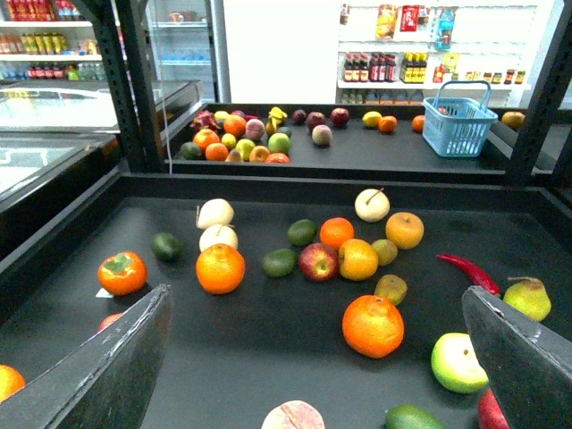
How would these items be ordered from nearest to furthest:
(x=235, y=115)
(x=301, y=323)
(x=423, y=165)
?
(x=301, y=323) → (x=423, y=165) → (x=235, y=115)

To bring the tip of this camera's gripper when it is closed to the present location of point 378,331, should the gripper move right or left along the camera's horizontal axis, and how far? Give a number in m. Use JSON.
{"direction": "right", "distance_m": 0.136}

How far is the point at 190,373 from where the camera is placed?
0.56 metres

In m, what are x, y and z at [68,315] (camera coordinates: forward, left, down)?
(0.671, 0.414, 0.185)

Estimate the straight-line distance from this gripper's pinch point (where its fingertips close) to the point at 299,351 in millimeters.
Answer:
534

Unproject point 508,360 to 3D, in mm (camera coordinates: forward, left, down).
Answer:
(82, -52, 33)

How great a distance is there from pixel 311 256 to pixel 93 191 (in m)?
0.64

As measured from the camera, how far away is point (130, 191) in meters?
1.06

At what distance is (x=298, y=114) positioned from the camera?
179.6 centimetres

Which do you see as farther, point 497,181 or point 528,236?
point 497,181

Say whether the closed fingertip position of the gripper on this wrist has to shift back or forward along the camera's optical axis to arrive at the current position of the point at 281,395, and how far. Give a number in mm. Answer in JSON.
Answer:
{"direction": "forward", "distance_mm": 429}

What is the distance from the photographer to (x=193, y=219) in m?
0.96

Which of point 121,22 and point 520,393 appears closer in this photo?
point 520,393

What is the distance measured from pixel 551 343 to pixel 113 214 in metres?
1.06

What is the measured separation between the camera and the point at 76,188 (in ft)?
3.11

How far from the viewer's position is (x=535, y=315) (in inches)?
24.43

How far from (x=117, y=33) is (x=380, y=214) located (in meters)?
0.81

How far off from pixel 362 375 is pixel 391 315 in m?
0.10

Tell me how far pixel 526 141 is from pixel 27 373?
1240mm

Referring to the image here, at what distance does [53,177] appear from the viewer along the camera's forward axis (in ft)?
2.85

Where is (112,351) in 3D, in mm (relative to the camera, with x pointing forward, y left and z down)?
(72, 36, 27)

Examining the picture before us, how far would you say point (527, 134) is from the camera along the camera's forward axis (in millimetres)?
959

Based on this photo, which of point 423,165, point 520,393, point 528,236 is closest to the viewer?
point 520,393

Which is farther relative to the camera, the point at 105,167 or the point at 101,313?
the point at 105,167

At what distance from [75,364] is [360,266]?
68.0 cm

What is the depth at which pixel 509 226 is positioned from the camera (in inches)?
36.33

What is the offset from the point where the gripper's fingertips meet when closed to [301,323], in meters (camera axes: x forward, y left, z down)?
(0.546, -0.020, 0.169)
